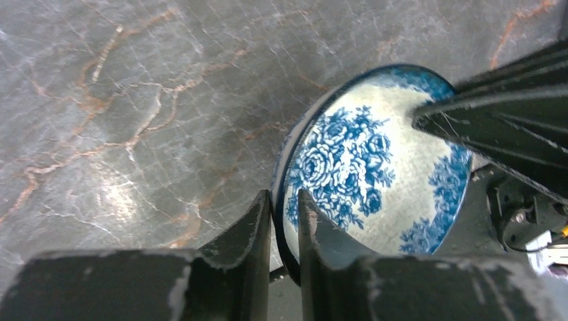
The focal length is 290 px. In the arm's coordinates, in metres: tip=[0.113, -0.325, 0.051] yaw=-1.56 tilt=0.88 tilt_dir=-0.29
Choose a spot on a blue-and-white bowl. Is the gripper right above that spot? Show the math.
Blue-and-white bowl: at (383, 174)
Where the gripper would land: (262, 186)
Gap right in the image: about 0.065 m
Gap up in the image: about 0.009 m
Image right, in the arm's axes = (cos(yaw), sin(yaw)) = (cos(-1.56), sin(-1.56)) = (0.011, -1.000)
Image up, in the arm's axes = (-sin(yaw), cos(yaw)) = (1.000, 0.011)
Move = gap right * image right + gap up * image up = 0.065 * (0.011, -1.000) + 0.009 * (1.000, 0.011) = (0.010, -0.065) m
Target = tip + move = (0.113, -0.325) + (0.010, -0.065) = (0.123, -0.390) m
Length of the move = sqrt(0.010^2 + (-0.065)^2) = 0.066 m
Lined up (within 0.02 m)? 0.066 >= 0.02, so no
